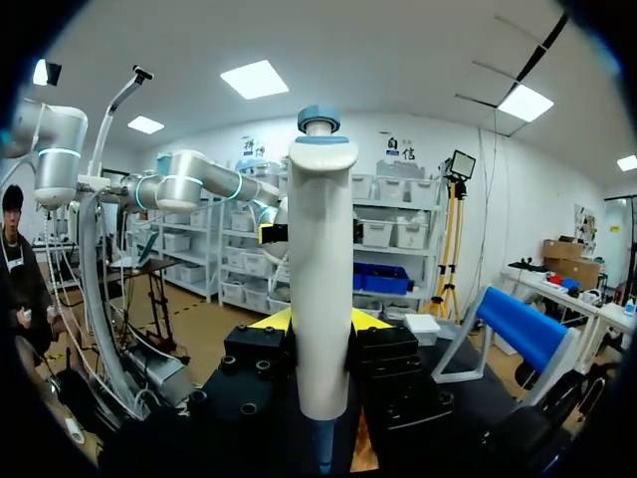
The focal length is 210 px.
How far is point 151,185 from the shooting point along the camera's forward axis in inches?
19.53

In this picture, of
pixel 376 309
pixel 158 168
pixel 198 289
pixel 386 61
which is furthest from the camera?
pixel 158 168

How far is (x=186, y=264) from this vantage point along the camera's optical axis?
8.703ft

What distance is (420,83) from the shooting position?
1573 mm

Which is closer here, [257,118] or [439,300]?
[439,300]

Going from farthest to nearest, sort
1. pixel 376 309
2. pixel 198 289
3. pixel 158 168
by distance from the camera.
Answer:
pixel 158 168
pixel 198 289
pixel 376 309

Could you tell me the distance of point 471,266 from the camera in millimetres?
2105

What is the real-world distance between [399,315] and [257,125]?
10.119ft

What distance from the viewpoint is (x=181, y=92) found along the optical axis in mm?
1731

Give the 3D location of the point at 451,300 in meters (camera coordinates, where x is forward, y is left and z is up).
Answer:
(2.135, -1.577, -0.826)

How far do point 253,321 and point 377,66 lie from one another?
9.500 ft

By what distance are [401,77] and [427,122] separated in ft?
2.86

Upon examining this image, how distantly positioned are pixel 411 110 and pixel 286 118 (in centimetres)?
170.4

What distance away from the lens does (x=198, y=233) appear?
292.0cm

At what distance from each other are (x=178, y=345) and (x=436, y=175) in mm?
3224

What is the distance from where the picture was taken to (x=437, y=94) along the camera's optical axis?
166.4cm

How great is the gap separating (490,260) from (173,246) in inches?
171.96

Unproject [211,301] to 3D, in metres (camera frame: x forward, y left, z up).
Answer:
(2.377, 1.461, -0.896)

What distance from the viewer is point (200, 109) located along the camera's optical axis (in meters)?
2.25

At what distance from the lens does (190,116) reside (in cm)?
240.3

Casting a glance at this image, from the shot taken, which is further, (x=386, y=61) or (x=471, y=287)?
(x=471, y=287)

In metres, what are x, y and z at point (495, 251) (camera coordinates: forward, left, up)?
(2.030, -2.225, -0.239)

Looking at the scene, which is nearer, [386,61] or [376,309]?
[386,61]
